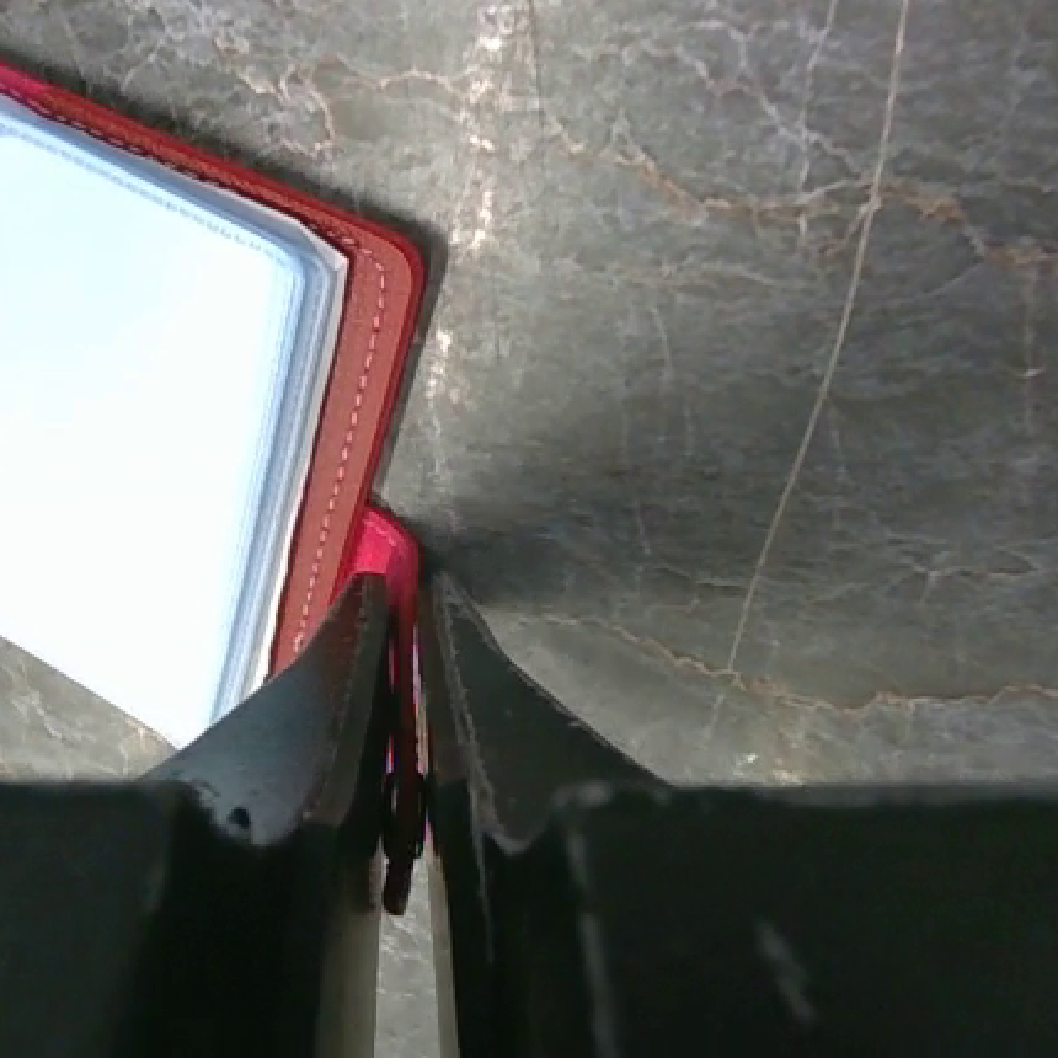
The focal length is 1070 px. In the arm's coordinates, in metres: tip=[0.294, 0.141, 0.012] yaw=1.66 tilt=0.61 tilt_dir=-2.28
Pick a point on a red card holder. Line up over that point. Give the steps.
Red card holder: at (350, 540)
Going straight down, the gripper lands at: (422, 574)
Offset right in the picture ≈ -0.009 m
Offset up in the picture ≈ 0.006 m
Picture right, in the arm's axes = (cos(yaw), sin(yaw)) = (cos(1.66), sin(1.66)) = (-0.089, 0.996)
Picture up, in the arm's axes = (-sin(yaw), cos(yaw)) = (-0.996, -0.089)
Move = offset right * picture right + offset up * picture up = -0.009 * (-0.089, 0.996) + 0.006 * (-0.996, -0.089) = (-0.005, -0.009) m
Goal = tip + move = (0.294, 0.141) + (-0.005, -0.009) = (0.289, 0.132) m
Distance to move = sqrt((-0.005)^2 + (-0.009)^2) = 0.010 m
Lined up to begin with (within 0.02 m)? 0.010 < 0.02, so yes
